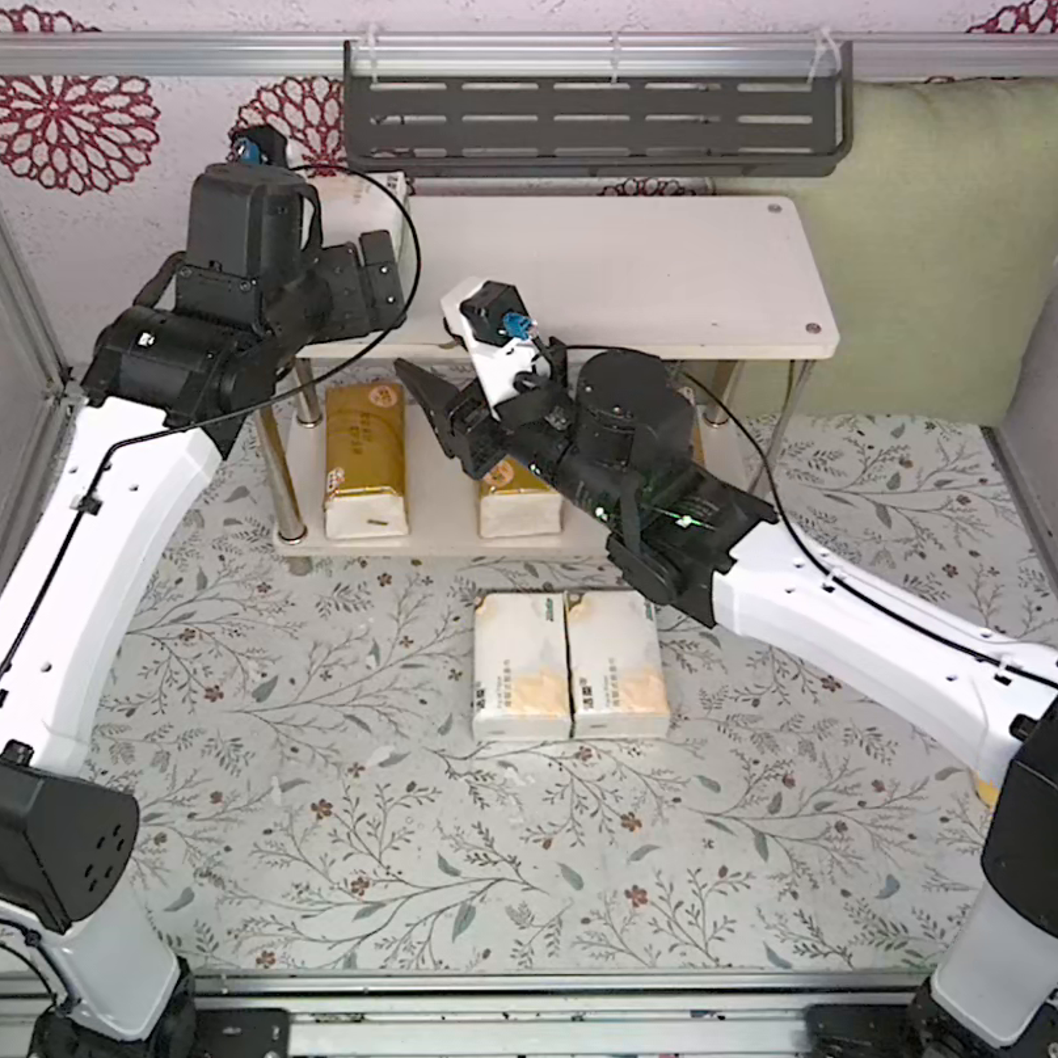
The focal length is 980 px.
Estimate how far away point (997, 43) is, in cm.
97.5
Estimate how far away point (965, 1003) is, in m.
0.633
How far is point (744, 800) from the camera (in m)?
0.891
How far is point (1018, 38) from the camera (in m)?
0.979
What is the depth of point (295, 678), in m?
0.970
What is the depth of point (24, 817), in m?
0.418
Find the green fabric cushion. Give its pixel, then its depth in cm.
(928, 248), 100.1 cm
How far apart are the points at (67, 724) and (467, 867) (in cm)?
50.4
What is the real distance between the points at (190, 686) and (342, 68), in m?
0.613
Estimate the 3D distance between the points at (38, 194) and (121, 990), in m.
0.826
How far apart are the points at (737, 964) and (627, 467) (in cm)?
47.5
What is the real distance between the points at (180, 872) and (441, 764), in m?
0.245
